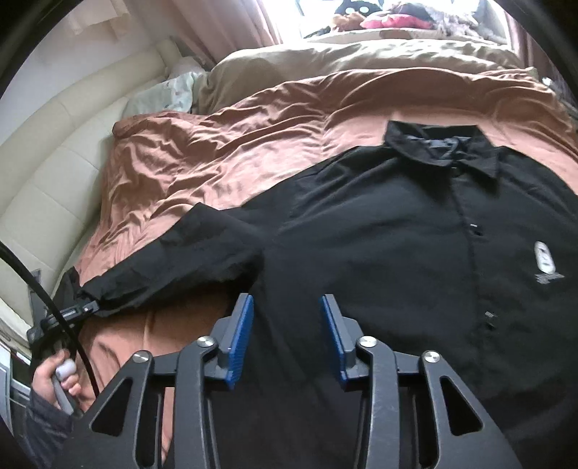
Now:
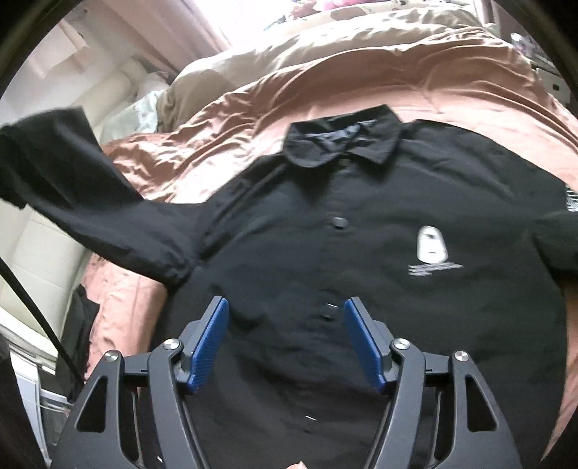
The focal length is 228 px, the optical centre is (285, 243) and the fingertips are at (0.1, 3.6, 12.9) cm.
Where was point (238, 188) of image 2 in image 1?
[332, 175]
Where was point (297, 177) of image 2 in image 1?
[412, 175]
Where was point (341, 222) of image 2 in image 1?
[479, 228]
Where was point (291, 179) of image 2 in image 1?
[405, 176]
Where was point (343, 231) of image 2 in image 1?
[481, 237]
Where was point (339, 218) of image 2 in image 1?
[474, 224]
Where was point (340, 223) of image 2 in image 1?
[479, 229]
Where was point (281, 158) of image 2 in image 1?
[392, 152]
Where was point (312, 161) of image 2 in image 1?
[429, 162]
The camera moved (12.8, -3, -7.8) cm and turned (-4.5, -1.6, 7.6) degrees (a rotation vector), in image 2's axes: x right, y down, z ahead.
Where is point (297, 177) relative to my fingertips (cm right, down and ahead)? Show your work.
Same point in image 1: (412, 175)
Lens distortion: too large to triangulate
Depth by eye: about 29.9 cm
Right of the camera: about 1.6 cm
Down from the camera: about -8.9 cm
From the fingertips = (right, down, depth) - fingertips = (1.6, -8.9, 29.9) - (0.1, 3.6, 12.9) = (1.5, -12.5, 17.0) cm
Would closing now pinch that exact spot? no
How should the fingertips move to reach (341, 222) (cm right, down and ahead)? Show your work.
Same point in image 1: (479, 228)
Lens distortion: too large to triangulate
Depth by eye: about 23.7 cm
Right of the camera: about 6.0 cm
Down from the camera: about -2.3 cm
From the fingertips = (right, down, depth) - fingertips = (6.0, -2.3, 23.7) - (0.1, 3.6, 12.9) = (5.9, -5.9, 10.8) cm
Would closing now pinch that exact spot? no
